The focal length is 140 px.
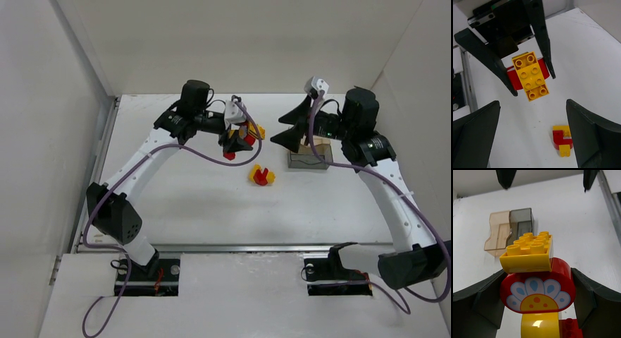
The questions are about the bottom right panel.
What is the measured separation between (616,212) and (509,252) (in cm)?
53.1

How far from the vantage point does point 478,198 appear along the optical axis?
682mm

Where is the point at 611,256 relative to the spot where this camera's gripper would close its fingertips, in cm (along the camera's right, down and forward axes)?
(24.1, -1.1, 28.3)

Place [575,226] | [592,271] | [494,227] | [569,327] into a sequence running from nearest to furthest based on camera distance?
1. [569,327]
2. [592,271]
3. [575,226]
4. [494,227]

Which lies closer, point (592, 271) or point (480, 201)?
point (592, 271)

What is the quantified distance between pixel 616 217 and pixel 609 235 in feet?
0.268

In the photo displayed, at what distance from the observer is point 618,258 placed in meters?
0.424

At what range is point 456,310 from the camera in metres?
0.064

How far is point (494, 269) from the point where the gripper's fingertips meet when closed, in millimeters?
386

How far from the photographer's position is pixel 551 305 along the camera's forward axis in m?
0.113

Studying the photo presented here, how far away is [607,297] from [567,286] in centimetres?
4.0

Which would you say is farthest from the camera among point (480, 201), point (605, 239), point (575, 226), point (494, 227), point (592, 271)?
point (480, 201)

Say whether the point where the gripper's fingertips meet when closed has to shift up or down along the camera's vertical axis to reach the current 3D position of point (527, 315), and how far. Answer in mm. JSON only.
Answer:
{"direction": "down", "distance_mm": 34}

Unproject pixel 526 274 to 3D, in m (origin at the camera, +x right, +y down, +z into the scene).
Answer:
(-0.008, 0.015, 0.105)

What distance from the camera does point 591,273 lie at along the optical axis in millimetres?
424

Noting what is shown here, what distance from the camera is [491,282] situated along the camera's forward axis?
0.346 feet

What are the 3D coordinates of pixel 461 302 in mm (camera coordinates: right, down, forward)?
(-37, 24, 68)

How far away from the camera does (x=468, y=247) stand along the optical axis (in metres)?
0.567

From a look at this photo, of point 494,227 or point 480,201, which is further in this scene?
point 480,201

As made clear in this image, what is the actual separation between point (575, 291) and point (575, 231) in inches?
16.63

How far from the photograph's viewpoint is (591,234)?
0.479 metres

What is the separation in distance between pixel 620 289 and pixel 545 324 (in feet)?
1.211

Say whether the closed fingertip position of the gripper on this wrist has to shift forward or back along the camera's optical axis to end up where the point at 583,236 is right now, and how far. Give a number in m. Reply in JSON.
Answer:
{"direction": "forward", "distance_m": 0.332}

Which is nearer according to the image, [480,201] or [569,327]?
[569,327]

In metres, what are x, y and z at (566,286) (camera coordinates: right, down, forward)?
(0.023, 0.025, 0.105)

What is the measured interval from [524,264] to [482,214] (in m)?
0.620

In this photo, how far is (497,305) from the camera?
0.117 metres
